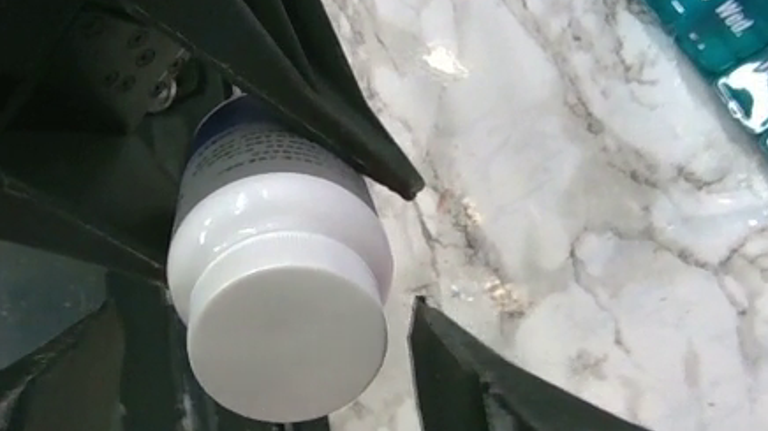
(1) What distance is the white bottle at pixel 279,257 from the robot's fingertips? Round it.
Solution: about 3 centimetres
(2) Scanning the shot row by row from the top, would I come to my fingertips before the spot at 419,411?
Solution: yes
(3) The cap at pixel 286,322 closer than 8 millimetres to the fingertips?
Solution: no
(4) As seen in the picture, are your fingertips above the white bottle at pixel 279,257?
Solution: no
